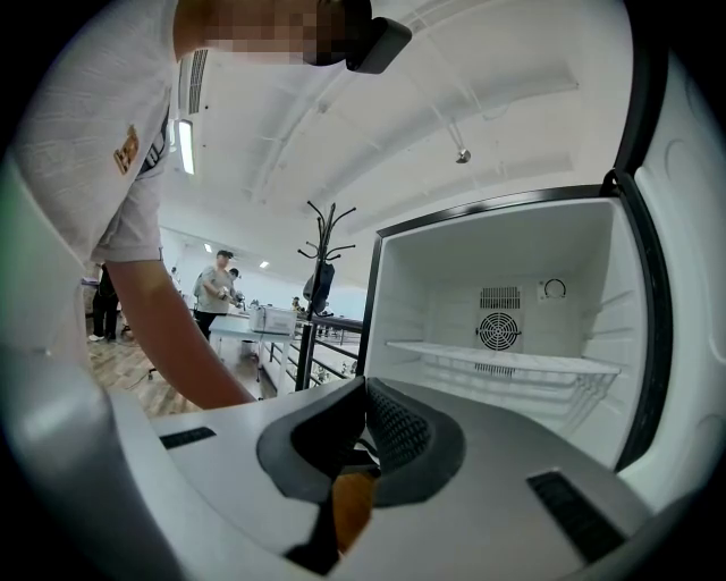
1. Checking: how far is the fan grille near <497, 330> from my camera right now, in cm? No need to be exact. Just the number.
31
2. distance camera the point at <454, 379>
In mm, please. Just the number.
371
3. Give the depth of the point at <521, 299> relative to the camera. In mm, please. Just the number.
291
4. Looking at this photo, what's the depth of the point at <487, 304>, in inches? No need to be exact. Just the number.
14
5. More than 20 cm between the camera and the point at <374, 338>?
yes
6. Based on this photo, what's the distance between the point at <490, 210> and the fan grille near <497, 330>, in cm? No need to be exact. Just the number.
25
